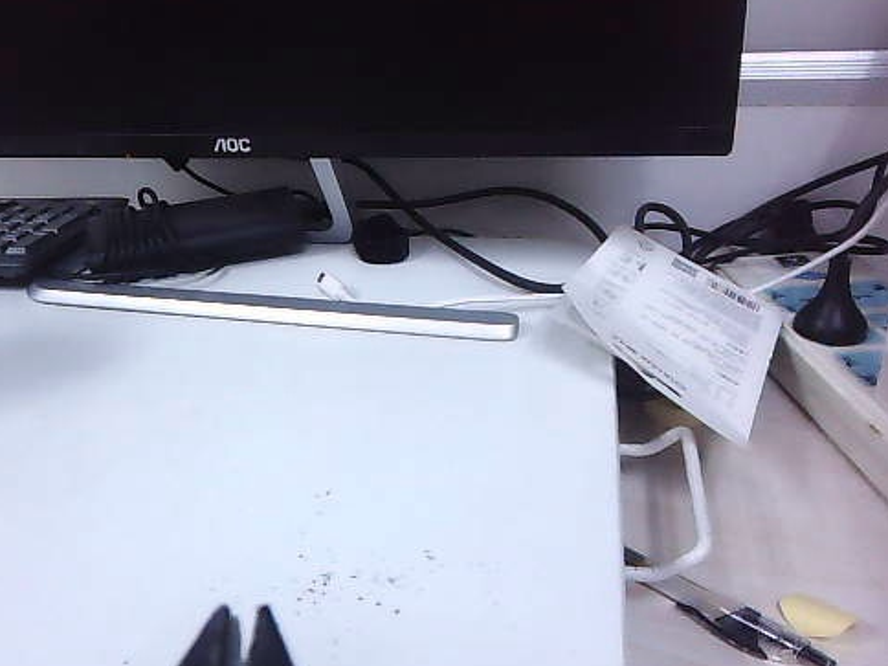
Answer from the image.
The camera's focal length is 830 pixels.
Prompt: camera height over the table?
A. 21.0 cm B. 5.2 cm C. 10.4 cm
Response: A.

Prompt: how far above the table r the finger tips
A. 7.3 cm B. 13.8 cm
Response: B.

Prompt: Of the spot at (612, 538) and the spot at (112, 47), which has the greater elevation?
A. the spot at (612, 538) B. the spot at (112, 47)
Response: B.

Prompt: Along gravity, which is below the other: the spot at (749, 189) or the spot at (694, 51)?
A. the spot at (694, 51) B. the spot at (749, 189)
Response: B.

